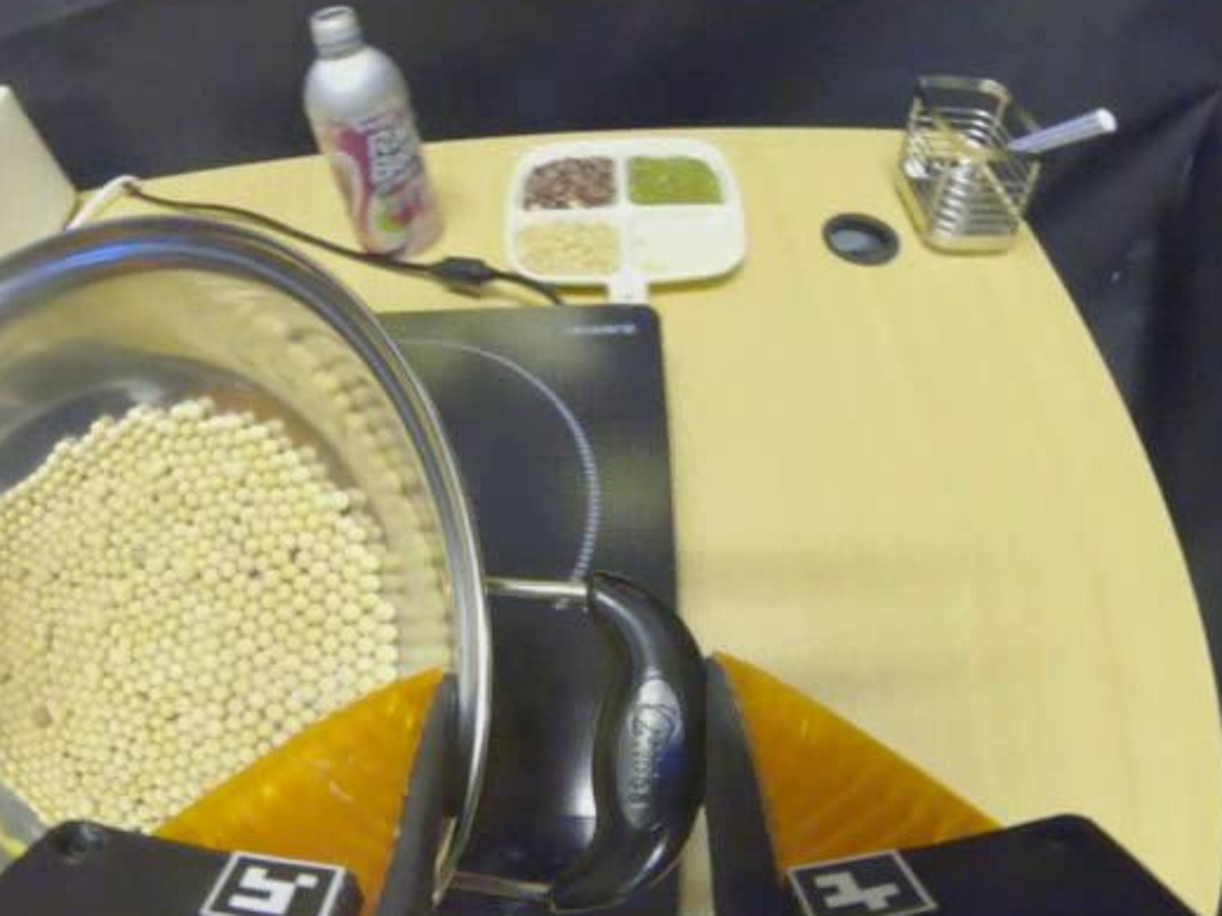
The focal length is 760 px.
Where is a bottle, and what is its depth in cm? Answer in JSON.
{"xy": [361, 118], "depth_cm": 42.9}
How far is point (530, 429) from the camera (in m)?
0.36
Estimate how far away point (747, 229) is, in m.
0.50
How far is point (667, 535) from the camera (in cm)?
32.0
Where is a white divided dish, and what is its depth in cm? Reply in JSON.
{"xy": [676, 236], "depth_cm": 48.9}
